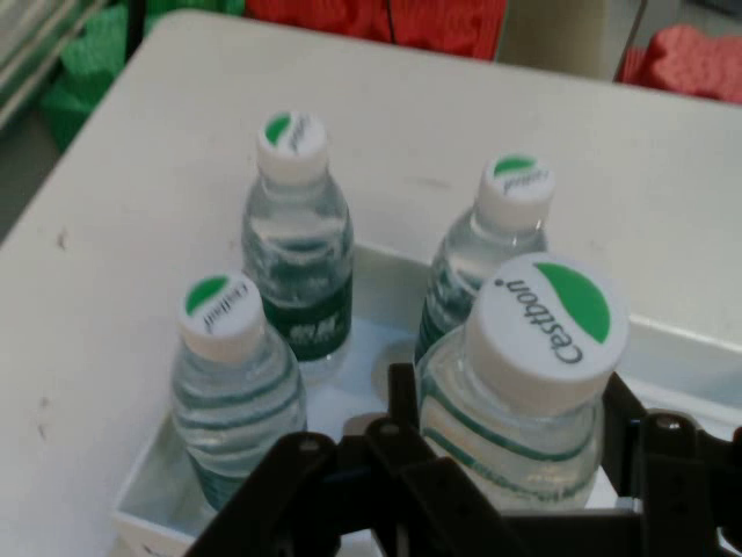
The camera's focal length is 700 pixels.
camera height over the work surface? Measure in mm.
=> approx. 405mm
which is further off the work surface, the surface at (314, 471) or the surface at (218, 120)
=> the surface at (314, 471)
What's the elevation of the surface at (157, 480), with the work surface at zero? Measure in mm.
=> approx. 54mm
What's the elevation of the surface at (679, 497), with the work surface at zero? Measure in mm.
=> approx. 302mm
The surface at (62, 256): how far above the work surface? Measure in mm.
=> approx. 0mm
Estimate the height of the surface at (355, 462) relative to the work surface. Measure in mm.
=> approx. 275mm
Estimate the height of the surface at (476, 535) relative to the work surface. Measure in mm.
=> approx. 309mm
